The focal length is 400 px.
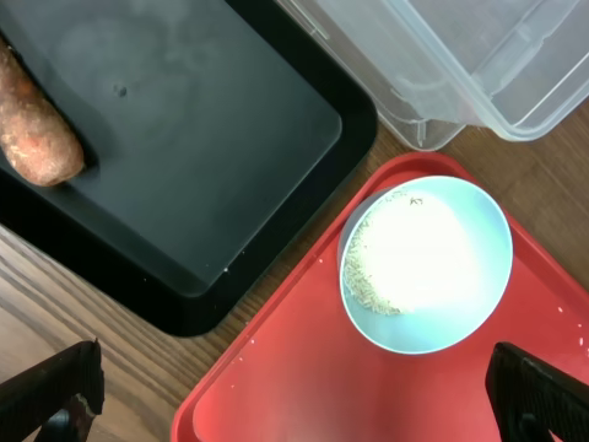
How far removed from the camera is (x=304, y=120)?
26.4cm

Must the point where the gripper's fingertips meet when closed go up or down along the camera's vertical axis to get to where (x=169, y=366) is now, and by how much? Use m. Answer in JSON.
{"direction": "down", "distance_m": 0.072}

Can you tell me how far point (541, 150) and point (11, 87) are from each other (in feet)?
1.160

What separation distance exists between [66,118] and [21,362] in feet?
0.550

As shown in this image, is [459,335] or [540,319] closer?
[459,335]

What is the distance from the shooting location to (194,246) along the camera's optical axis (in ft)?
0.887

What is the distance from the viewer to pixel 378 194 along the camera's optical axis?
265 mm

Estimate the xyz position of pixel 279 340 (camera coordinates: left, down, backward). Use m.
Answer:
(0.011, 0.089, -0.297)

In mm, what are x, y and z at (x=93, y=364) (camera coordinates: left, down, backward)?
(47, 34, -93)

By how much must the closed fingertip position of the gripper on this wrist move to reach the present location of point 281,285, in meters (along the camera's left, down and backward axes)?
(0.009, 0.011, -0.181)

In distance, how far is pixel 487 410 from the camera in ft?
1.140

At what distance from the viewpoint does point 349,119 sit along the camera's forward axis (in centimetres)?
26.0

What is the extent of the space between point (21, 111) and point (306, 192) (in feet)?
0.548

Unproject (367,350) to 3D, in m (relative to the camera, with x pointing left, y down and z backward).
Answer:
(-0.058, 0.102, -0.312)

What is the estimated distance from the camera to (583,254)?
1.088ft

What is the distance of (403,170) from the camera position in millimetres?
277

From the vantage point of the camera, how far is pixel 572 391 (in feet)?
0.222

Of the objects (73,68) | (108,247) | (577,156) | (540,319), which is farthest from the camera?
(540,319)

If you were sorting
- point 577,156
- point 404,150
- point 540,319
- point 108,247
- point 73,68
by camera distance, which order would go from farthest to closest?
1. point 540,319
2. point 577,156
3. point 404,150
4. point 108,247
5. point 73,68

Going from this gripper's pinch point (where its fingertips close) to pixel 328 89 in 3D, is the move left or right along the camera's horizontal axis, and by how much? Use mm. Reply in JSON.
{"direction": "right", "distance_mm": 22}

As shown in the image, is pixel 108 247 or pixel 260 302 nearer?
pixel 108 247

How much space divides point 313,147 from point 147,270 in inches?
5.47

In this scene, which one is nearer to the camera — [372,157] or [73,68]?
[73,68]

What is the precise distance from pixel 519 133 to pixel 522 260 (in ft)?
0.570

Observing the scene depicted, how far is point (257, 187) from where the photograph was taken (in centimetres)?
26.9

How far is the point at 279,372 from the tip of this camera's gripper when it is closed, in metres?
0.224

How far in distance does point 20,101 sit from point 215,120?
10.5 centimetres
